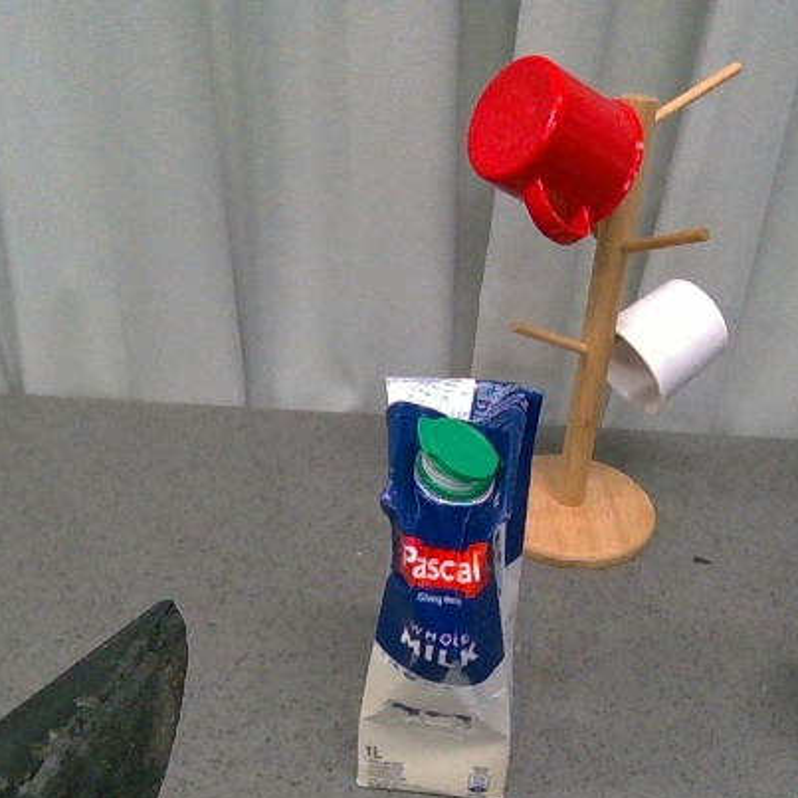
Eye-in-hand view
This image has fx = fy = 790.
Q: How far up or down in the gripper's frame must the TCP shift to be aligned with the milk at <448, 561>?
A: down by 10.6cm
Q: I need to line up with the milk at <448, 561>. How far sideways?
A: left by 0.6cm
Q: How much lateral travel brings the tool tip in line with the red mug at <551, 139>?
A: right by 4.6cm
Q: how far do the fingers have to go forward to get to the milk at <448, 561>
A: approximately 16.5cm
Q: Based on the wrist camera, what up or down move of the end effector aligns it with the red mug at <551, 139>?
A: up by 2.2cm
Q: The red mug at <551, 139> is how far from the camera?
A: approximately 38.5cm
